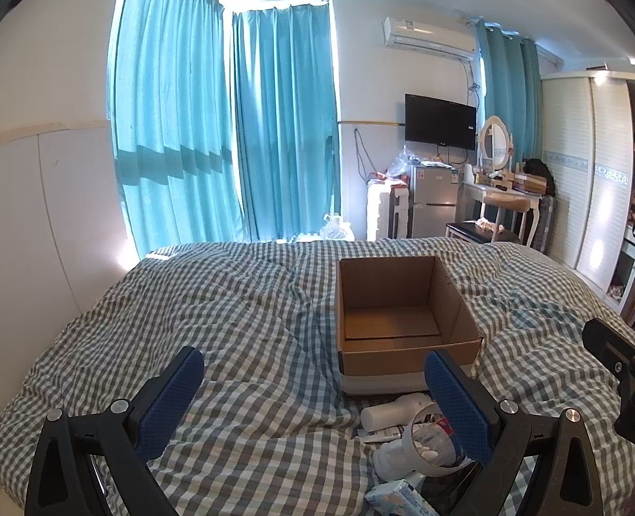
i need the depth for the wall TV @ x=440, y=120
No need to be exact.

I'd say 200cm.

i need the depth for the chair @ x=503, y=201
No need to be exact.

I'd say 132cm.

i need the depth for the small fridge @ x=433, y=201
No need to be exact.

I'd say 200cm.

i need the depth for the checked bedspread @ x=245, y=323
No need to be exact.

I'd say 42cm.

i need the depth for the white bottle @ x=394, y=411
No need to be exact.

I'd say 29cm.

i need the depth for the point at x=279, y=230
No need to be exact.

I'd say 261cm.

